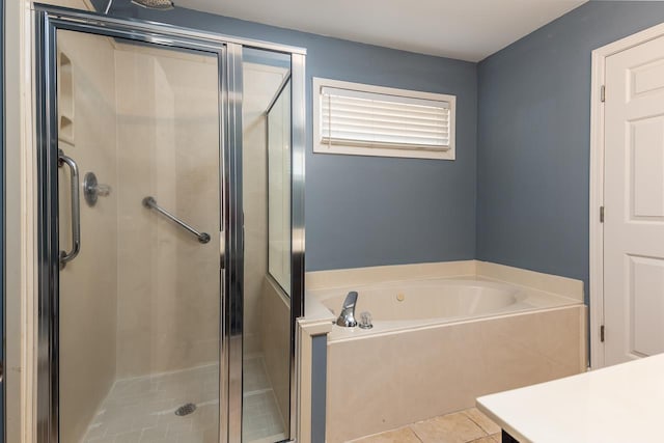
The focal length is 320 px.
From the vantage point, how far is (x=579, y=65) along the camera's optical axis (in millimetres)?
2029

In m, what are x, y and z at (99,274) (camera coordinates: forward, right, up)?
(1.67, -1.20, -0.27)

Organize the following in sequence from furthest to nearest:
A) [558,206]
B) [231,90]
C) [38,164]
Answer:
[558,206], [231,90], [38,164]

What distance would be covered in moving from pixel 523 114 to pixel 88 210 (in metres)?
2.82

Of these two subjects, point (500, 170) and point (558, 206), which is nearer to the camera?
point (558, 206)

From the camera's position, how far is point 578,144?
2047 millimetres

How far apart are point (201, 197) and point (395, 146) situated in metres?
1.55

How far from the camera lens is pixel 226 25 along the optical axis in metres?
2.15

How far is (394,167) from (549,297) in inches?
55.2

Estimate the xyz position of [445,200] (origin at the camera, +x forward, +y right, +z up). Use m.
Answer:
(2.77, 0.97, 0.18)

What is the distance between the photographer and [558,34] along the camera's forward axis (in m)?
2.14

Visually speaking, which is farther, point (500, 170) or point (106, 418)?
point (500, 170)

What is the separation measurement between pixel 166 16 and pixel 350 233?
6.17 ft

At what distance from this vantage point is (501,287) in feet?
8.00

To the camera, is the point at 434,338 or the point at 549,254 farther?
the point at 549,254

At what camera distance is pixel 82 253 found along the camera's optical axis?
58.7 inches

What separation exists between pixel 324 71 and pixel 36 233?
1.95 metres

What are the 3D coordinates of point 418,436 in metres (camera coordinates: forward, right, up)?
(1.60, 0.43, -1.06)

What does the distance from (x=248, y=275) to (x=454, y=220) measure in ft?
6.40

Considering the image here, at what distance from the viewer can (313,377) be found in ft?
4.82

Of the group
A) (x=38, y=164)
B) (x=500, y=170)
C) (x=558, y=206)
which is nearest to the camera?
(x=38, y=164)

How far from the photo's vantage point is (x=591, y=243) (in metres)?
1.97

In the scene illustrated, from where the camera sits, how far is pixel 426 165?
8.85 ft
